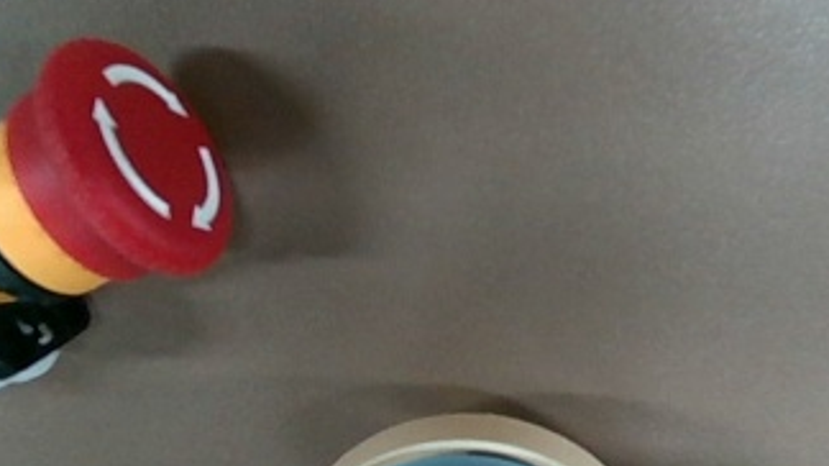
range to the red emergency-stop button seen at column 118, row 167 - 14 cm
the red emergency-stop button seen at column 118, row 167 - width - 3 cm
